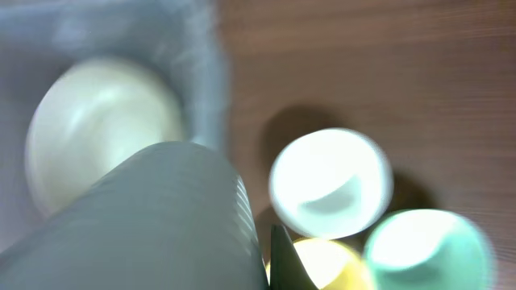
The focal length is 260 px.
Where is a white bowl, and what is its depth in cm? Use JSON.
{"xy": [330, 182], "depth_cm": 33.2}
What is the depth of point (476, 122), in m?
0.307
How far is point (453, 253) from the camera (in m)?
0.306
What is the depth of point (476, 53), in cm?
30.7
